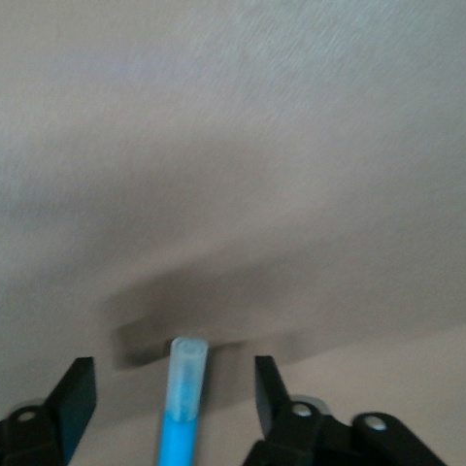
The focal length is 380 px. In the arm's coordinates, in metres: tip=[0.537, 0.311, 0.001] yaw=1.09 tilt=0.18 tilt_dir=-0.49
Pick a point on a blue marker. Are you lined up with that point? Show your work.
Blue marker: at (187, 364)
Spot straight below the gripper: (174, 368)
Offset right in the picture ≈ 0.006 m
Offset up in the picture ≈ 0.002 m
Picture right, in the arm's axes = (cos(yaw), sin(yaw)) = (cos(1.09), sin(1.09)) = (0.462, 0.887)
Picture up, in the arm's axes = (-sin(yaw), cos(yaw)) = (-0.887, 0.462)
Move = offset right × picture right + offset up × picture up = 0.006 × (0.462, 0.887) + 0.002 × (-0.887, 0.462) = (0.001, 0.006) m
Target = tip + move = (0.537, 0.311) + (0.001, 0.006) = (0.538, 0.317) m
Distance to move = √(0.001² + 0.006²) = 0.006 m
Lined up (within 0.02 m)? 0.006 < 0.02, so yes
